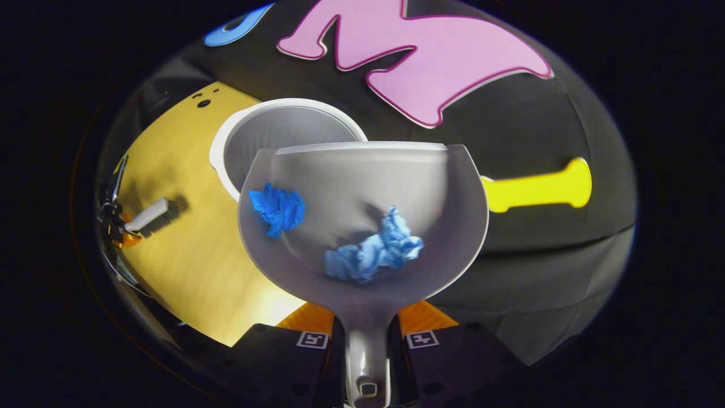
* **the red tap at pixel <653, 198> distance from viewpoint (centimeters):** no red tap visible
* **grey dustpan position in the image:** <362, 192>
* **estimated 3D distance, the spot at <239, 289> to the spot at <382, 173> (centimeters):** 43.4
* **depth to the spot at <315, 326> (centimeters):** 7.9
